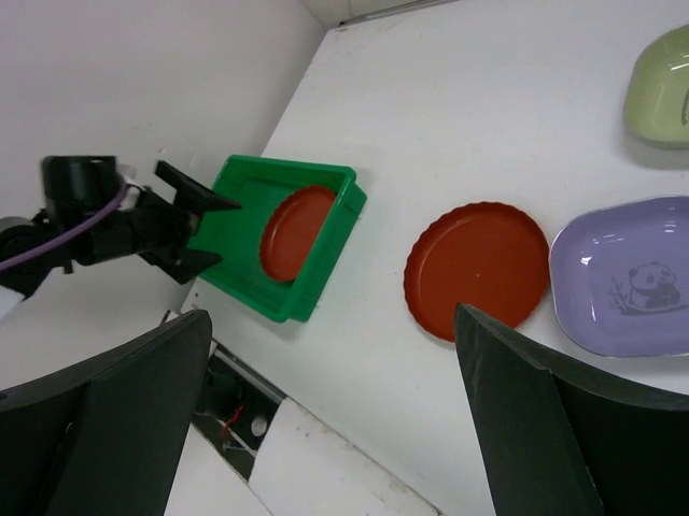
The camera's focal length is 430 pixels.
In camera coordinates, the lavender plate at pixel 626,280 has a depth of 39.5 cm.
In camera coordinates, the pale green plate at pixel 659,91 has a depth of 44.0 cm.
In camera coordinates, the point at 509,211 has a depth of 48.9 cm.
In camera coordinates, the point at 293,307 has a depth of 58.8 cm.
In camera coordinates, the point at 138,374 has a depth of 9.7 cm.
In camera coordinates, the point at 486,440 has a depth of 11.6 cm.
The camera is separated from the point at 180,389 by 12.1 cm.
Between the lavender plate at pixel 626,280 and the pale green plate at pixel 659,91, the distance is 21.0 cm.
